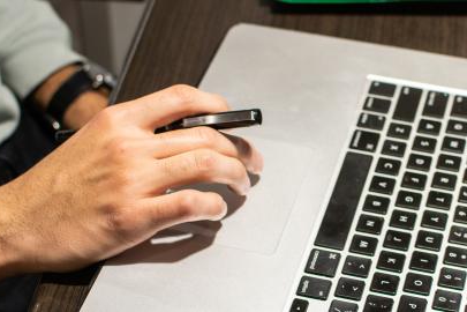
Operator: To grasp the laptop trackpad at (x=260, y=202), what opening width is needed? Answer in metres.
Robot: About 0.096 metres.
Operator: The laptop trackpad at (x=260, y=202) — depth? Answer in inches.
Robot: About 34.3 inches.
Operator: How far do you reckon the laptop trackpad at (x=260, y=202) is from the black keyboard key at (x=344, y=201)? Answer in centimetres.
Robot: About 6.3 centimetres.
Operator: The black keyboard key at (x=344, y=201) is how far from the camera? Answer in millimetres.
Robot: About 873 millimetres.
